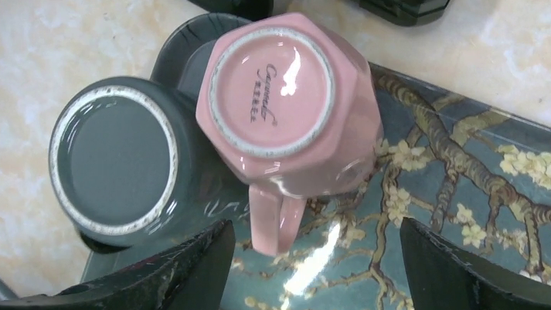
| direct distance the blossom-patterned tray @ [533, 197]–the dark mug @ [146, 185] | 8.8 inches |
| the pink mug @ [287, 112] est. width | 2.5 inches |
